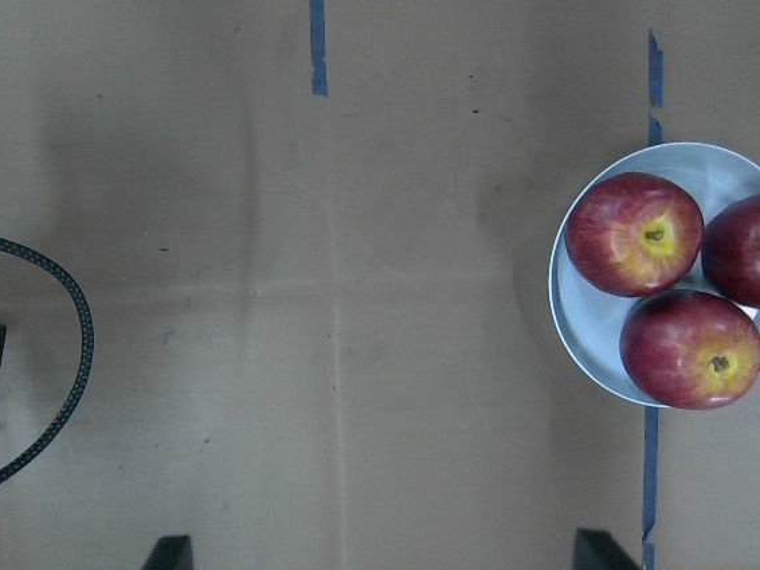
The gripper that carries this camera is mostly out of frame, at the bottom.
the dark red apple at <731, 238> left-right offset from the fingertips: 24.1 cm right.
the dark red apple at <731, 238> forward separation from fingertips along the gripper's pointing direction: 24.4 cm.
